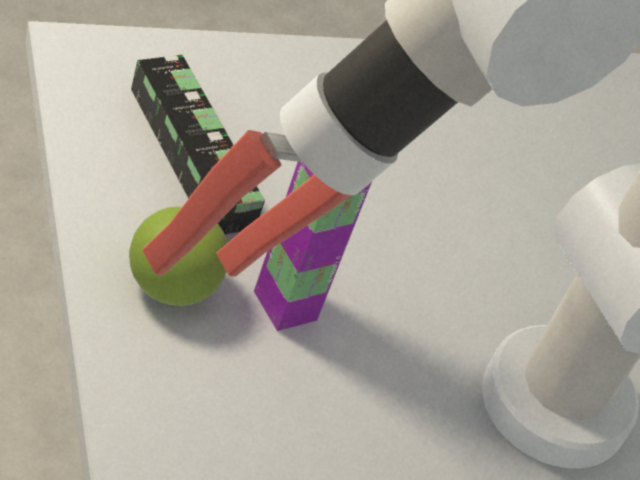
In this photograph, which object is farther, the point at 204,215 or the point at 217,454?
the point at 217,454

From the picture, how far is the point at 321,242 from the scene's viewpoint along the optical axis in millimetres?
1206

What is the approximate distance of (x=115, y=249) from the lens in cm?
129.5

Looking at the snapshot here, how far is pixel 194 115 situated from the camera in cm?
137.6

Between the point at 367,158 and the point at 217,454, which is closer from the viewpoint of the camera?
the point at 367,158

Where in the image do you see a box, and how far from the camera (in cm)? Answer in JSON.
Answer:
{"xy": [188, 130], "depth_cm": 136.0}

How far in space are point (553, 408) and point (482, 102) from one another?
1.380ft

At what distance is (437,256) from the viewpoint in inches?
54.67

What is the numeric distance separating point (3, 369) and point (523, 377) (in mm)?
930

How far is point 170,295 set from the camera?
1231 millimetres

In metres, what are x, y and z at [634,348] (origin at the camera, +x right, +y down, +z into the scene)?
(0.240, 0.083, 1.148)

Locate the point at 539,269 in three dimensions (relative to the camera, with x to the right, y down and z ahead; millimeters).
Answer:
(206, 28, 1411)

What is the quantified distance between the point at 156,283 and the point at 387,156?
0.411 meters

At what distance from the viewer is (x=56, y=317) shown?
2064 mm

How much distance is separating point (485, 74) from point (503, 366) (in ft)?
1.705

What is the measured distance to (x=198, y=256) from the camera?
1220 millimetres

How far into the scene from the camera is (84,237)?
129.6 centimetres

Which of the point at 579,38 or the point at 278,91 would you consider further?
the point at 278,91
